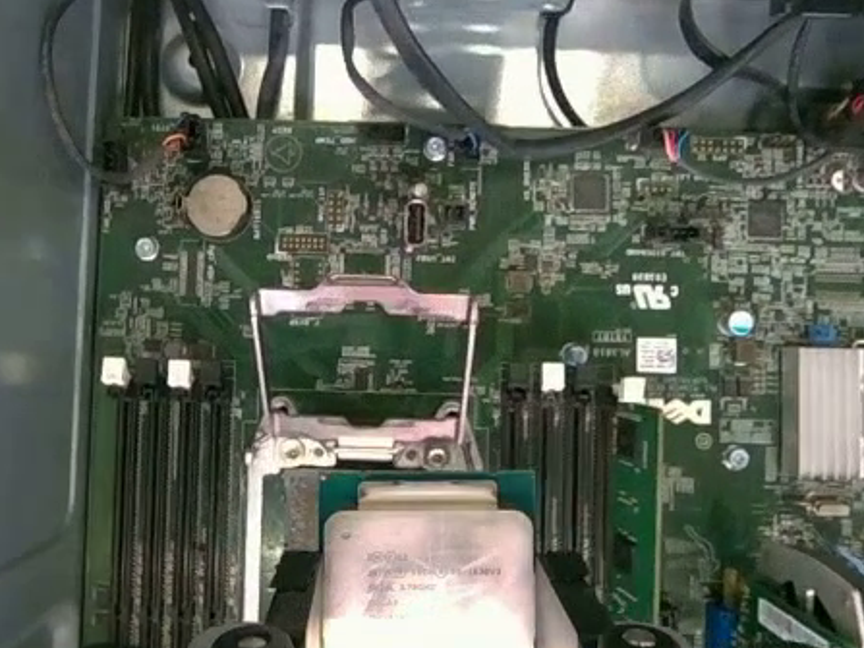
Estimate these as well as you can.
Would a 10 millimetres slot accommodate the coin battery widthwise? True or false?
=> False
I need the actual distance from the green circuit board seen at x=704, y=279 to the cpu cover seen at x=362, y=333, not the on-screen one.
=> 114 millimetres
